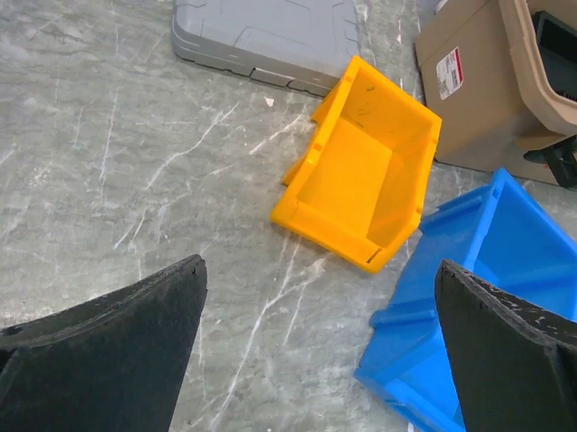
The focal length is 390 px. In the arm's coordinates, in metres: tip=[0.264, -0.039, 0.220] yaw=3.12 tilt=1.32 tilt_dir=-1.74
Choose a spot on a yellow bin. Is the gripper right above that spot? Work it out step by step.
Yellow bin: pixel (352, 202)
Where the gripper would land: (203, 323)
Error right in the image ≈ 0.138 m
Error up in the image ≈ 0.139 m
Image right, in the arm's axes = (cos(yaw), sin(yaw)) = (cos(3.12), sin(3.12)) = (-1.000, 0.022)
Image up, in the arm's axes = (-sin(yaw), cos(yaw)) = (-0.022, -1.000)
Move = error right · image right + error up · image up = 0.138 · (-1.000, 0.022) + 0.139 · (-0.022, -1.000) = (-0.141, -0.136) m
New position = tip + move = (0.264, -0.039) + (-0.141, -0.136) = (0.123, -0.175) m
Length of the move = √((-0.141)² + (-0.136)²) = 0.196 m
Lined up (within 0.02 m)? 0.196 ≥ 0.02, so no
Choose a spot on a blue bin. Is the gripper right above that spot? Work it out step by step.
Blue bin: pixel (535, 269)
Where the gripper would land: (203, 323)
Error right in the image ≈ 0.359 m
Error up in the image ≈ 0.082 m
Image right, in the arm's axes = (cos(yaw), sin(yaw)) = (cos(3.12), sin(3.12)) = (-1.000, 0.022)
Image up, in the arm's axes = (-sin(yaw), cos(yaw)) = (-0.022, -1.000)
Move = error right · image right + error up · image up = 0.359 · (-1.000, 0.022) + 0.082 · (-0.022, -1.000) = (-0.361, -0.074) m
New position = tip + move = (0.264, -0.039) + (-0.361, -0.074) = (-0.097, -0.113) m
Length of the move = √((-0.361)² + (-0.074)²) = 0.369 m
Lined up (within 0.02 m)? 0.369 ≥ 0.02, so no
